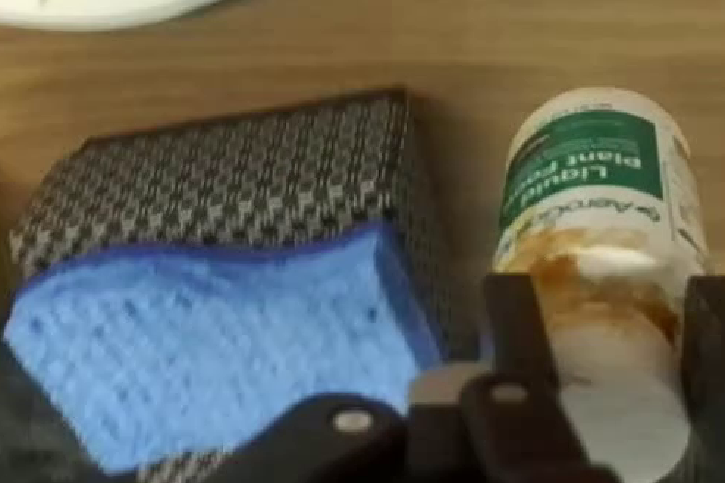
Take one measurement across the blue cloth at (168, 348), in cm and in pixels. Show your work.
Physical size ≈ 11.1 cm
Edge pixels: (33, 377), (413, 296)
Apparent size = √((413 − 33)² + (377 − 296)²) = 389 px
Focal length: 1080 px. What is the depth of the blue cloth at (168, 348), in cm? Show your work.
Distance = focal length × physical size ÷ apparent size = 1080 × 11.1 ÷ 389 = 30.8 cm
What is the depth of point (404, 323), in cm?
27.9
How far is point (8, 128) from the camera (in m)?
0.35
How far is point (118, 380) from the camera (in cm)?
30.1
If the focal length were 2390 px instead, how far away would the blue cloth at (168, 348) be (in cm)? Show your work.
Distance = focal length × physical size ÷ apparent size = 2390 × 11.1 ÷ 389 = 68.2 cm
